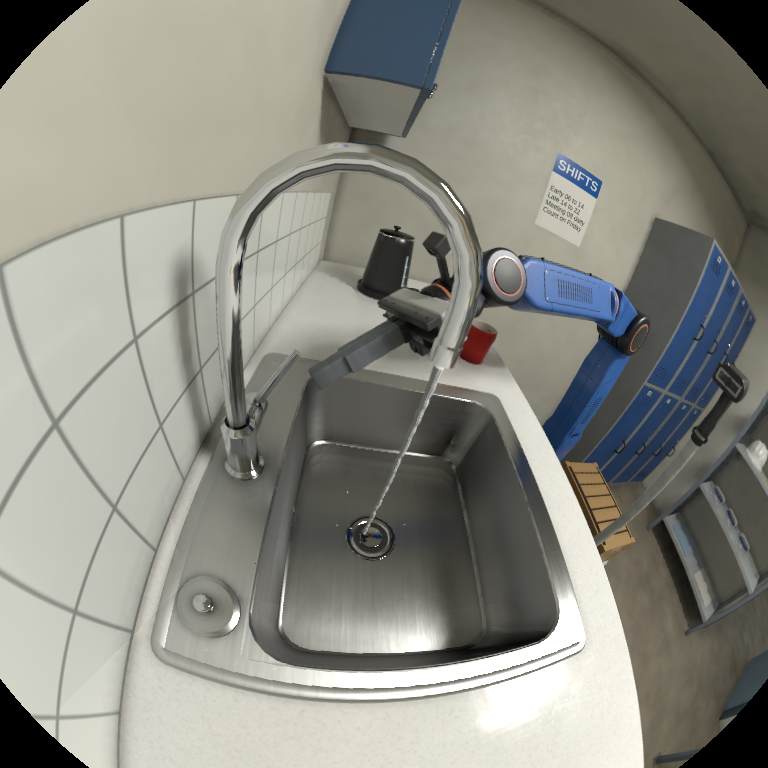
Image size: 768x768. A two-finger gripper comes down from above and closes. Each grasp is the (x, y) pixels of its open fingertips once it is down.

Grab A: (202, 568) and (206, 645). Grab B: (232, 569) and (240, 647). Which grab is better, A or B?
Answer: A

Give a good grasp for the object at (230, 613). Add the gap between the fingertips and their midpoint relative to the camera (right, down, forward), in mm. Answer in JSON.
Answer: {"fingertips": [[180, 630], [238, 584]], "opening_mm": 86, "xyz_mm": [-171, 219, 189]}

